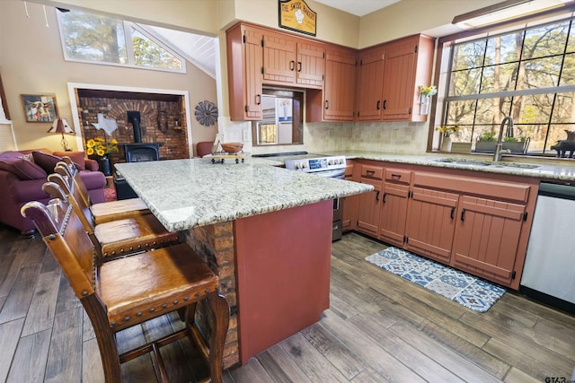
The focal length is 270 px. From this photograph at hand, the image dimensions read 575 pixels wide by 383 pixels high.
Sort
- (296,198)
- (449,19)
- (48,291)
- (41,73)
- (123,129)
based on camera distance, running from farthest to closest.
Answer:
(123,129) → (41,73) → (449,19) → (48,291) → (296,198)

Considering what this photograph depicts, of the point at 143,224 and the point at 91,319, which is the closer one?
the point at 91,319

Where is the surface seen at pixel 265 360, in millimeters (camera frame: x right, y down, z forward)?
(-116, 888, 1428)

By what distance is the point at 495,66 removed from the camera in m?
2.62

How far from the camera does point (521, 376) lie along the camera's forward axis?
4.38 ft

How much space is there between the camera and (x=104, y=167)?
6.27 m

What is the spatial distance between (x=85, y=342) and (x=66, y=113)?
617cm

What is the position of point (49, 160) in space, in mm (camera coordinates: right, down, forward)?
(-2832, -375, 3238)

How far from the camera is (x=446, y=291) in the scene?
80.4 inches

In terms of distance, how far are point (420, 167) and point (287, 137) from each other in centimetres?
165

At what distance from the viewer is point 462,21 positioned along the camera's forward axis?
247cm

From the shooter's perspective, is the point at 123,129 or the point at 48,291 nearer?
the point at 48,291

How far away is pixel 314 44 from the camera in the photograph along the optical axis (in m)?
3.03

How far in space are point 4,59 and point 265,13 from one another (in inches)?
231

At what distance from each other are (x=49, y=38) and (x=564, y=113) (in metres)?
8.30

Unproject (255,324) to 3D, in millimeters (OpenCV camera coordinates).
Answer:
(-163, 681, 1393)

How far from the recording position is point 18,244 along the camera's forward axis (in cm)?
289

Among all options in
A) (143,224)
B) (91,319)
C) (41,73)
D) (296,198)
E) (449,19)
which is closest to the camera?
(91,319)

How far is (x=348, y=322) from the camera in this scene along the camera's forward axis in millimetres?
1705

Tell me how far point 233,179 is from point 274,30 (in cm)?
197

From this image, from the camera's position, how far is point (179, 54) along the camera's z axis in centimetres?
697

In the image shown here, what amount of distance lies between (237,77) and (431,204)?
2191 millimetres

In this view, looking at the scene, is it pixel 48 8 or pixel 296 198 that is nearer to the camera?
pixel 296 198
